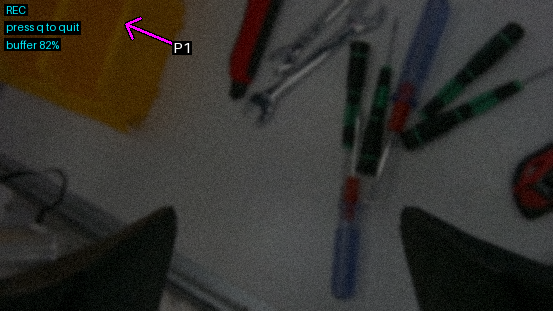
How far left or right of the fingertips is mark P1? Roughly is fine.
left by 169 millimetres
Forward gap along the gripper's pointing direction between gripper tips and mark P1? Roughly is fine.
approx. 286 millimetres
